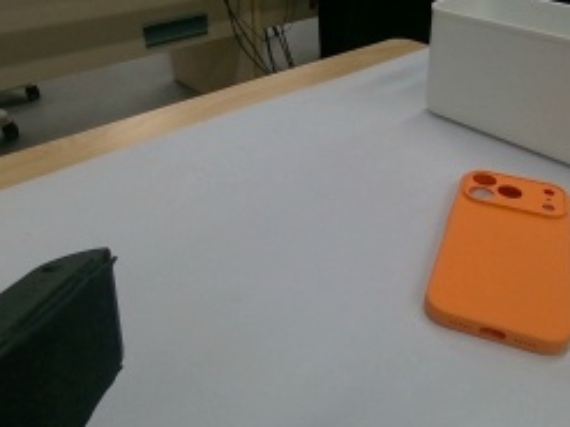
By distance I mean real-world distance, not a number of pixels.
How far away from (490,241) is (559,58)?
0.160 meters

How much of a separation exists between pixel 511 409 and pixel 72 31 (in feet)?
4.746

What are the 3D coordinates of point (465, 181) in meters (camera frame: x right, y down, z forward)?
(0.127, -0.023, 0.348)

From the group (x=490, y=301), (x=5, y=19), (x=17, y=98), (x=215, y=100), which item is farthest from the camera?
(x=17, y=98)

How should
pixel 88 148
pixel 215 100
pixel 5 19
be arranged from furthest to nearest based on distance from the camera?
pixel 5 19 → pixel 215 100 → pixel 88 148

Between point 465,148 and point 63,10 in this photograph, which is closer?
point 465,148

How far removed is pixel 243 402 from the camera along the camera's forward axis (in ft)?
0.735

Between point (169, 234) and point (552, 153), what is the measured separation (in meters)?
0.300

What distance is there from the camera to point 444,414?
0.216m

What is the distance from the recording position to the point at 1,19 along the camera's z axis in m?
1.256

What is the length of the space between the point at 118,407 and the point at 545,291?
0.221m

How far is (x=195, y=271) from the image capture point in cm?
29.7

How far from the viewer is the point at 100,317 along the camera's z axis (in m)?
0.082

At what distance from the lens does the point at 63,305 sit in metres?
0.073

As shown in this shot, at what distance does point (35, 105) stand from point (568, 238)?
6.838 feet

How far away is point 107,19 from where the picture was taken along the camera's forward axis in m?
1.411

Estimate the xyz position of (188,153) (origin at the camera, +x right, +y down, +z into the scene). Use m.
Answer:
(-0.078, -0.048, 0.413)

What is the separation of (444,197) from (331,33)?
139.4 cm

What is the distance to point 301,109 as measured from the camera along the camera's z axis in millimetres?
478

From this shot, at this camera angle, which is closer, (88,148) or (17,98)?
(88,148)

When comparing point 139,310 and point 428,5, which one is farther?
point 428,5

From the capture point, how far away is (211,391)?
230mm

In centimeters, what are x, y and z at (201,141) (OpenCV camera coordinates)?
(-6.9, -6.0, 43.0)
